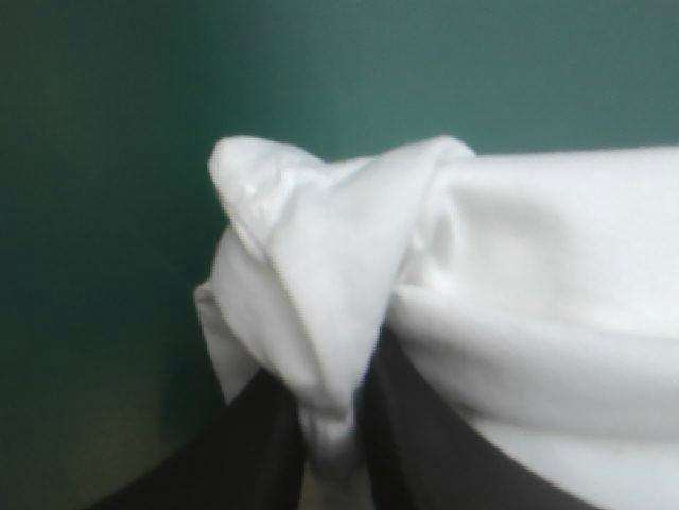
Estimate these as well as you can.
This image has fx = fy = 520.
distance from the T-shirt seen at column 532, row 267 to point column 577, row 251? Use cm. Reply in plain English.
The T-shirt seen at column 532, row 267 and point column 577, row 251 are 1.0 centimetres apart.
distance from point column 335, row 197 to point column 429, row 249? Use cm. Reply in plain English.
Point column 335, row 197 and point column 429, row 249 are 2.5 centimetres apart.
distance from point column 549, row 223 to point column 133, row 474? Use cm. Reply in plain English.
Point column 549, row 223 and point column 133, row 474 are 11.7 centimetres apart.
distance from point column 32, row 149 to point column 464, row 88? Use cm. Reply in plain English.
Point column 32, row 149 and point column 464, row 88 are 11.7 centimetres apart.
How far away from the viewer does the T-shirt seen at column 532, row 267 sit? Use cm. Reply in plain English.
From the viewpoint of this photo, the T-shirt seen at column 532, row 267 is 11.5 centimetres away.
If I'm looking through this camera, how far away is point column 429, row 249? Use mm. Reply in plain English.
Point column 429, row 249 is at a depth of 114 millimetres.
